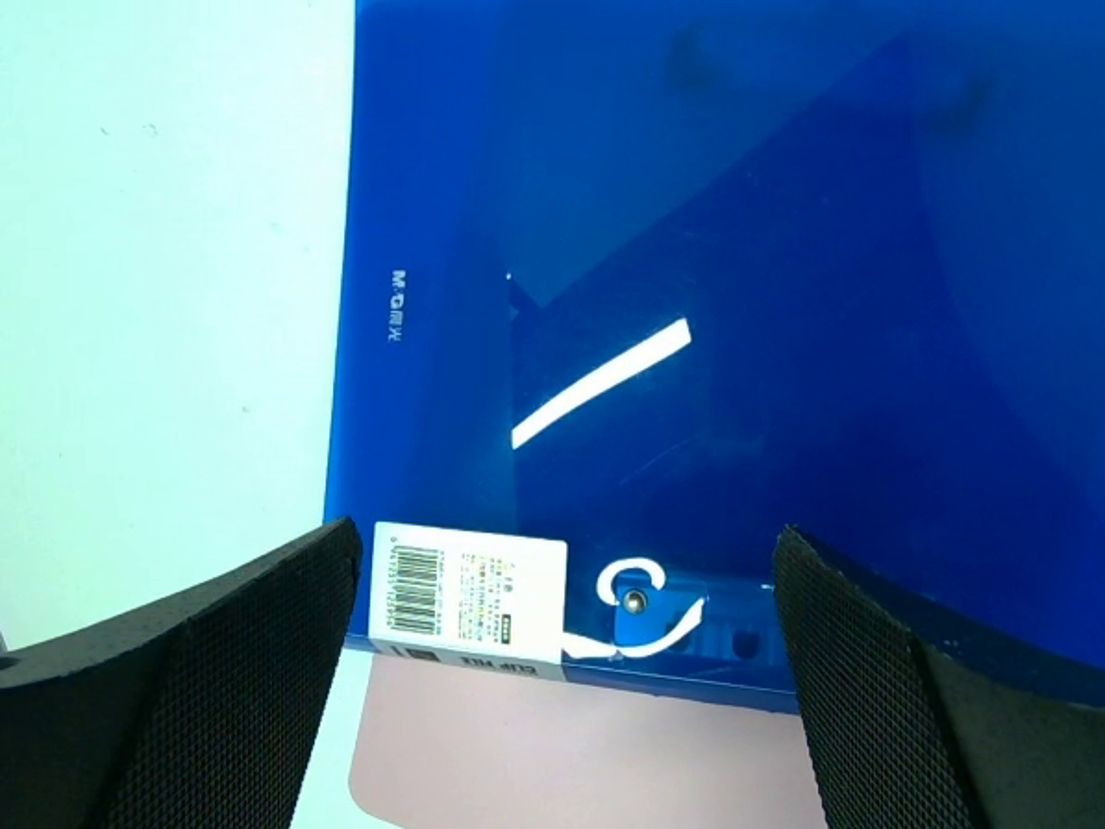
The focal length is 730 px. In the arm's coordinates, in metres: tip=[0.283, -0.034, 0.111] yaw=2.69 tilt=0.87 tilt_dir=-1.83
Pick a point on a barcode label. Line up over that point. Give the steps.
Barcode label: pixel (465, 593)
Spot straight below the gripper: (634, 493)
Offset right in the image ~ -0.057 m
Offset up in the image ~ -0.036 m
Image right, in the arm's axes = (cos(yaw), sin(yaw)) = (cos(2.69), sin(2.69)) = (-0.900, 0.436)
Image up, in the arm's axes = (-sin(yaw), cos(yaw)) = (-0.436, -0.900)
Move = offset right * image right + offset up * image up = -0.057 * (-0.900, 0.436) + (-0.036) * (-0.436, -0.900) = (0.067, 0.008) m
Target = tip + move = (0.283, -0.034) + (0.067, 0.008) = (0.350, -0.026) m
Length of the move = sqrt(0.067**2 + 0.008**2) = 0.067 m
Lined up before the move (within 0.02 m)? 0.067 >= 0.02, so no
